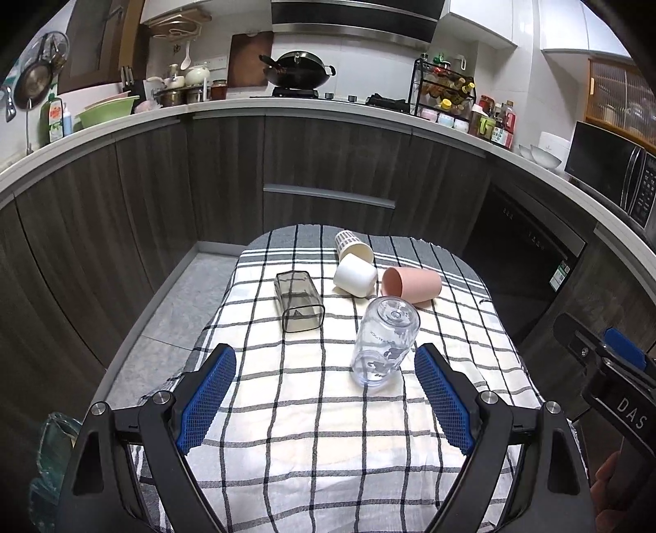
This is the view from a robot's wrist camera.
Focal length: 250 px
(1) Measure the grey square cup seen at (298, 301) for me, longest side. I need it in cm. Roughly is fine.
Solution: Roughly 10 centimeters
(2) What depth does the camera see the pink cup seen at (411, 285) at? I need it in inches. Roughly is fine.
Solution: Roughly 17 inches
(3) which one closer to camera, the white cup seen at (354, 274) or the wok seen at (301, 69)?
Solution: The white cup
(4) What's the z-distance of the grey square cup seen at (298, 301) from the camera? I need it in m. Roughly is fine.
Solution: Roughly 0.37 meters
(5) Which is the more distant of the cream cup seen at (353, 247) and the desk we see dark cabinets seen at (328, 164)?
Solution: The desk we see dark cabinets
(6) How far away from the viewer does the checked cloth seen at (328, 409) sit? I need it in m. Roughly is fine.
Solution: Roughly 0.29 meters
